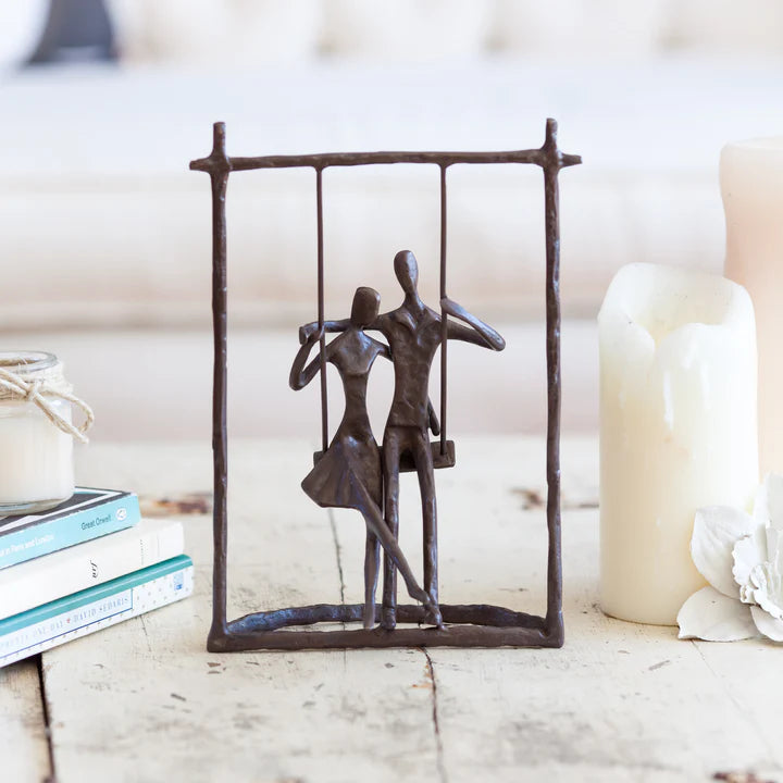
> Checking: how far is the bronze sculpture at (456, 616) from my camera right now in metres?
0.927 m
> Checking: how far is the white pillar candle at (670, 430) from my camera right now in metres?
0.922 m
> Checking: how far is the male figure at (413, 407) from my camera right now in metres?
0.892 m
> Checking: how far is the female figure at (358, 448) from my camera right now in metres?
0.891 m
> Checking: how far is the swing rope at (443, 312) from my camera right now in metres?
0.872 m
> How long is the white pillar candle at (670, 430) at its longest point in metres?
0.167 m
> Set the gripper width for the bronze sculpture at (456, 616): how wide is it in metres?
0.158 m
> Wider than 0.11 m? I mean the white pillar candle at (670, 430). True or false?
false
